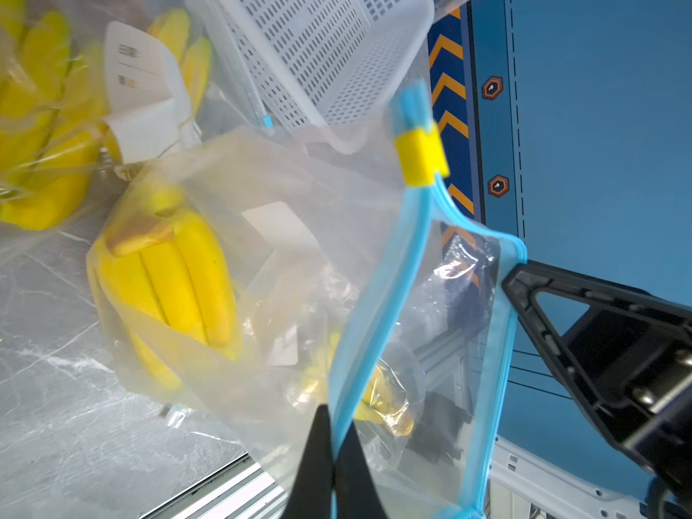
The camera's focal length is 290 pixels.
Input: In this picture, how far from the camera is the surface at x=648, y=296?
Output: Approx. 14.3 centimeters
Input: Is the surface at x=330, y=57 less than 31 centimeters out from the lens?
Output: Nope
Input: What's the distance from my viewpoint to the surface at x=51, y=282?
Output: Approx. 24.3 centimeters
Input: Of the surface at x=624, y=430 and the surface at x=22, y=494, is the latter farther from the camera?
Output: Yep
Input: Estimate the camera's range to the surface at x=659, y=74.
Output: Approx. 47.4 centimeters
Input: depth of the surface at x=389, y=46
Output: Approx. 46.5 centimeters
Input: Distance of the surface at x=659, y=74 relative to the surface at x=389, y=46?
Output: Approx. 42.6 centimeters
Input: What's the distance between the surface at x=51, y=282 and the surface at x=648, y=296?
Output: Approx. 41.2 centimeters
